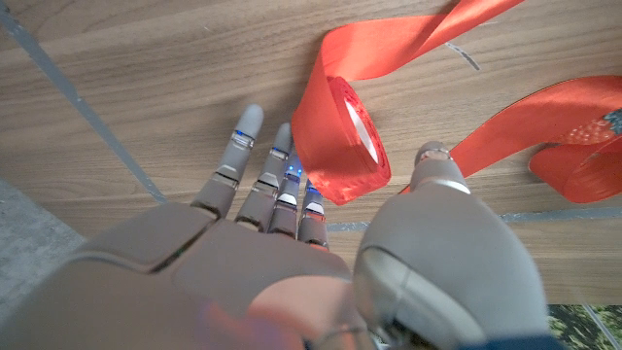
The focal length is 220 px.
How far into the scene is the point at (141,64), counting from the camera in meters? A rough figure will do.

0.20 metres

The point at (560,49) — depth in meters? A rough figure will do.

0.17 metres

Let me check the distance from the point at (220,155) to the point at (141,64). (in meters) A rough figure will do.

0.10 metres

